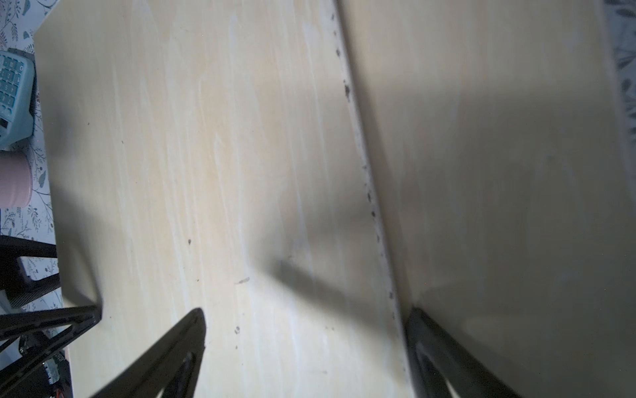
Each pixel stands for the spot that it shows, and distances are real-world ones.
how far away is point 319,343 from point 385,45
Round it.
Around 13 centimeters.

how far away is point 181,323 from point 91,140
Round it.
Around 20 centimeters.

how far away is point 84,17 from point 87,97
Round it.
Around 6 centimeters.

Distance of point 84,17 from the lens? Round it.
Around 19 centimeters.

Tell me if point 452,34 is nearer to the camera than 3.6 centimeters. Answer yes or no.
No.

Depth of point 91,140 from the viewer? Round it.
Around 19 centimeters.

